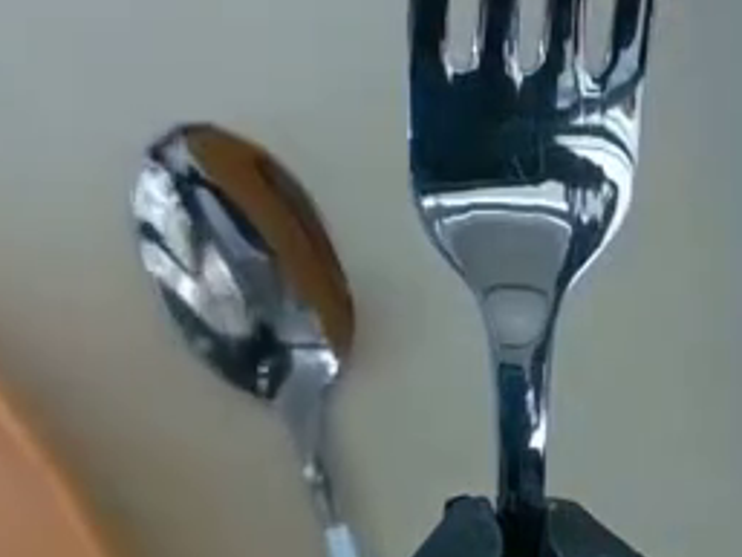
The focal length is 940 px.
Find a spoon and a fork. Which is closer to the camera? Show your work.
Spoon: pixel (238, 255), depth: about 18.9 cm
Fork: pixel (521, 134), depth: about 11.0 cm
Compare the depths: 11.0 < 18.9
Closer: fork
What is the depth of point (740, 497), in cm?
20.3
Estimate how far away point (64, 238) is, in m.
0.204
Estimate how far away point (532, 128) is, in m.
0.110
